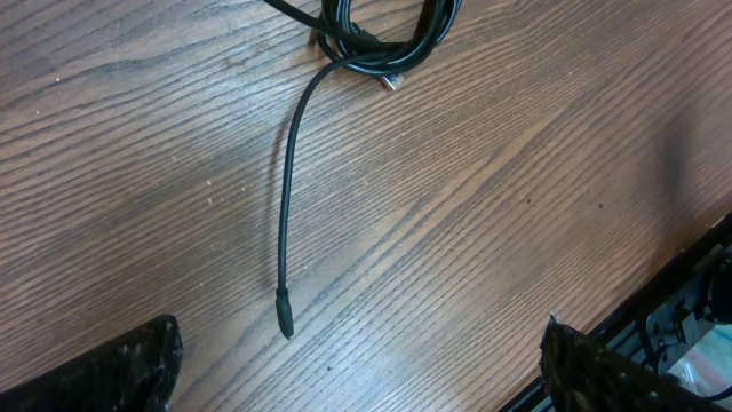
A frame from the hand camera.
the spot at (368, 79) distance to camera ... 24.4 centimetres.
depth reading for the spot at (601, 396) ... 7.3 centimetres.
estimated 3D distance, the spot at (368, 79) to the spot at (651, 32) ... 27.1 centimetres.
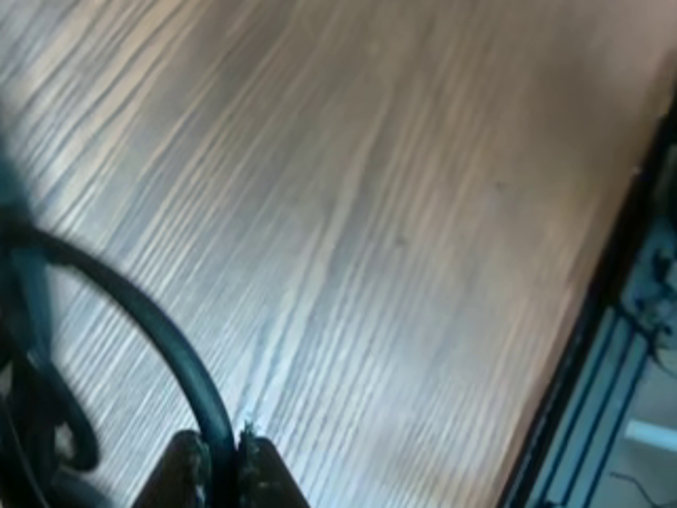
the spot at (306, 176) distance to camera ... 35.9 centimetres.
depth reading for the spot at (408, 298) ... 40.1 centimetres.
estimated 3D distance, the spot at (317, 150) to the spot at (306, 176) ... 1.5 centimetres.
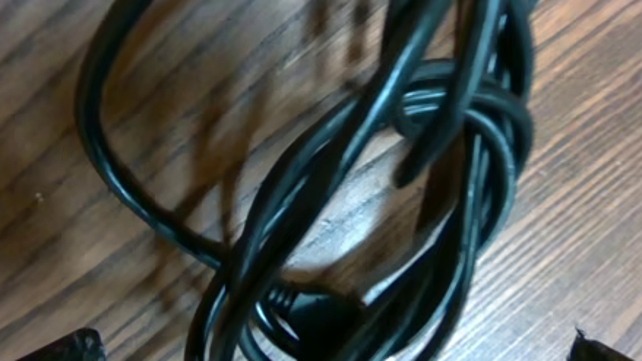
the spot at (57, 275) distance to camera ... 11.4 centimetres.
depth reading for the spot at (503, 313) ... 16.5 centimetres.
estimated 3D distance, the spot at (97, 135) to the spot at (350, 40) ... 6.2 centimetres.
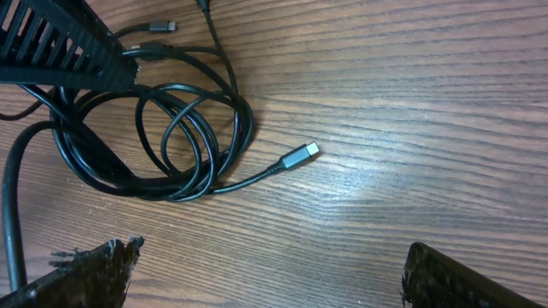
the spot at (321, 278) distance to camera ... 19.7 centimetres.
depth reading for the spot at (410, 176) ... 19.0 centimetres.
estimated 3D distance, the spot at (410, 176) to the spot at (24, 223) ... 37.2 centimetres.
